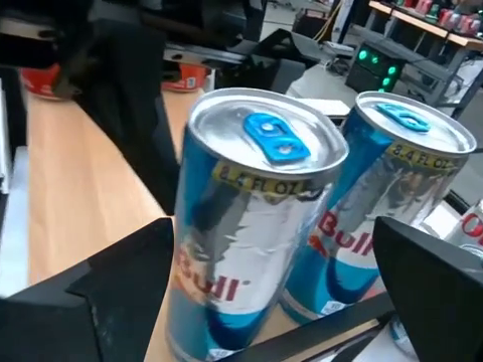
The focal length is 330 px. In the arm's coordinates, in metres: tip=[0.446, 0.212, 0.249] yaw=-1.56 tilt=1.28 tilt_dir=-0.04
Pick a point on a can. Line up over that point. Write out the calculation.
Can: pixel (257, 231)
Going straight down, the gripper lands at: (276, 236)
Error right in the picture ≈ -0.007 m
Error up in the picture ≈ -0.003 m
Picture right, in the arm's axes = (cos(yaw), sin(yaw)) = (cos(-1.56), sin(-1.56)) = (0.011, -1.000)
Picture up, in the arm's axes = (-sin(yaw), cos(yaw)) = (1.000, 0.011)
Move = error right * picture right + error up * picture up = -0.007 * (0.011, -1.000) + (-0.003) * (1.000, 0.011) = (-0.003, 0.007) m
New position = tip + move = (0.446, 0.212) + (-0.003, 0.007) = (0.443, 0.219) m
Distance to move = sqrt((-0.003)^2 + 0.007^2) = 0.008 m
Lined up to begin with (within 0.02 m)? 0.008 < 0.02, so yes
